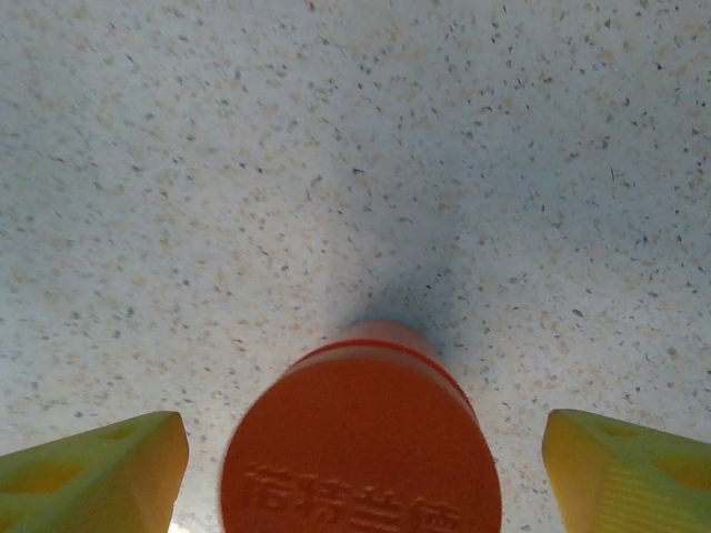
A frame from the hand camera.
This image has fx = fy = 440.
**Question:** Are my fingertips within 45 millimeters of the orange cap?
**Answer:** yes

